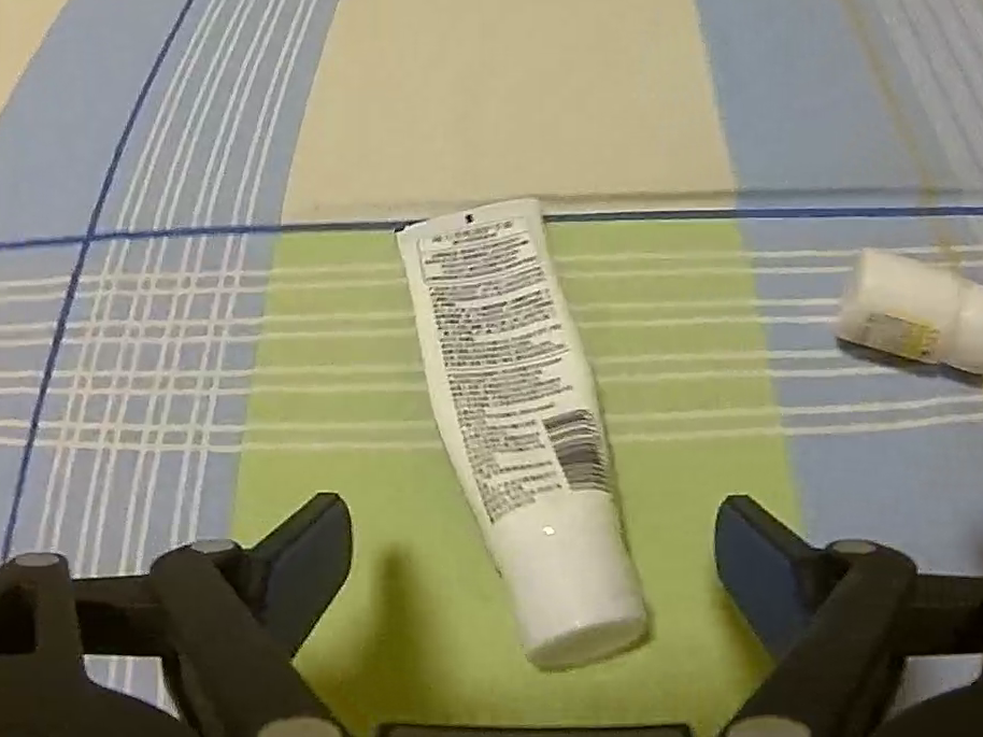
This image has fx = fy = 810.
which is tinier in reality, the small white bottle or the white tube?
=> small white bottle
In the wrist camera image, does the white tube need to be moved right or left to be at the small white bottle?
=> right
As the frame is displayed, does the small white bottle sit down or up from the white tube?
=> up
